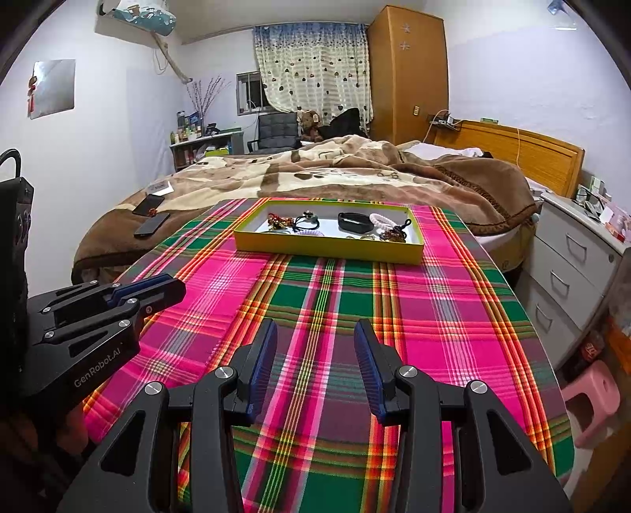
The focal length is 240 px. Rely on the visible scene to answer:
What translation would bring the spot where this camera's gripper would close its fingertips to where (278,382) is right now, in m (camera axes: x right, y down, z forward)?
(-0.030, 0.061, 0.052)

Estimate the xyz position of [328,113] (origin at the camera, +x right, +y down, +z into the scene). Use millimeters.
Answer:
(170, -1727, 2389)

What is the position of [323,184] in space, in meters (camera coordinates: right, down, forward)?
(0.037, -0.294, 0.860)

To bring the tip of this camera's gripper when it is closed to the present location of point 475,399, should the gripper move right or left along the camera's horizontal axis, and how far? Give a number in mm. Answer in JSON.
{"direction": "right", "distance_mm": 52}

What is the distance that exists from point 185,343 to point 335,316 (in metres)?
0.158

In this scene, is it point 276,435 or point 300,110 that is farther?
point 300,110

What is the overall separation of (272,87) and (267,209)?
8.298ft

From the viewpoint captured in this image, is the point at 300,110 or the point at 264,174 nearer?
the point at 264,174

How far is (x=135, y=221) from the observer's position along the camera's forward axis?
0.636 meters

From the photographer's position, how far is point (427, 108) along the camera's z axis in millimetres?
1652

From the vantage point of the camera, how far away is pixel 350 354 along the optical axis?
204mm

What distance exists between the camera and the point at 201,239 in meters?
0.411

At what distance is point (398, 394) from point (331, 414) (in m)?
0.109

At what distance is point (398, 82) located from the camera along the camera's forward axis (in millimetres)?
1544

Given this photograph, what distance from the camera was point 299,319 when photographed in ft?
0.804

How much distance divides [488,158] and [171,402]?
1.151 metres

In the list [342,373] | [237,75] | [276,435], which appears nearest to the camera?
[276,435]

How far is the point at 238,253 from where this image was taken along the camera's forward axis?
361 mm

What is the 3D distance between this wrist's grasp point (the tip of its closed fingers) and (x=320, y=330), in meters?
0.106

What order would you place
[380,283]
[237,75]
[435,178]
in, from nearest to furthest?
[380,283] → [435,178] → [237,75]

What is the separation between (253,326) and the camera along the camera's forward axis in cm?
23.6

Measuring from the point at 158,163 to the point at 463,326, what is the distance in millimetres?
2610

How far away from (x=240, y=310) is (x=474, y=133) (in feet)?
6.210

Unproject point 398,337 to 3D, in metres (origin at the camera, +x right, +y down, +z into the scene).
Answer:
(0.082, 0.070, 0.218)

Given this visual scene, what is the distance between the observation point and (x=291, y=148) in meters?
2.238

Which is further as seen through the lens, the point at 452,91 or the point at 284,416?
the point at 452,91

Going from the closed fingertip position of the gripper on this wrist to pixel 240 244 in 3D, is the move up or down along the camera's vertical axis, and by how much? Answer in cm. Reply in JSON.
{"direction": "up", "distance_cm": 6.7}
